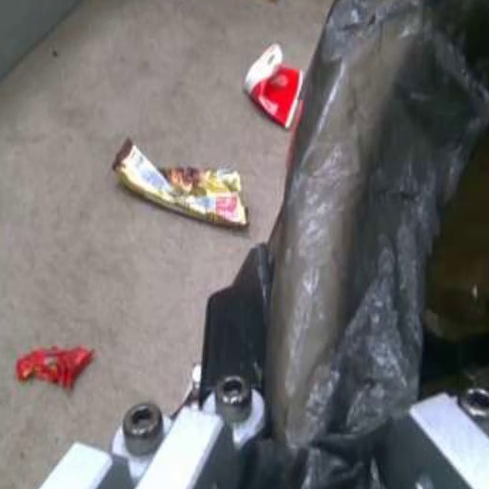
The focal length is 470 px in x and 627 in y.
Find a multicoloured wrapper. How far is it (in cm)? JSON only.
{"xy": [203, 194], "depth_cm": 66.5}
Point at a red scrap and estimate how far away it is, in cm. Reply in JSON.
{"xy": [57, 365], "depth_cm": 48.8}
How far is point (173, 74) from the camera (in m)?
0.870
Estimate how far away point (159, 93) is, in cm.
82.3
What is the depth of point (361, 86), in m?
0.120
